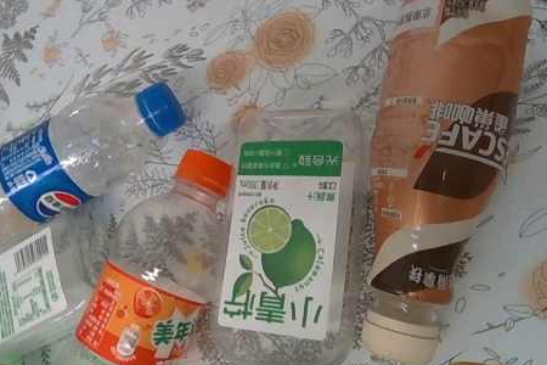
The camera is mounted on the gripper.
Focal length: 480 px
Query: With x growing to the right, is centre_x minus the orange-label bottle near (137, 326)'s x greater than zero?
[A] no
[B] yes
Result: [B]
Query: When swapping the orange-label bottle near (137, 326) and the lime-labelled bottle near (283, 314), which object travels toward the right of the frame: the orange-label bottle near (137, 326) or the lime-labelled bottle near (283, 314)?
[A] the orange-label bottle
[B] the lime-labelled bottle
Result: [A]
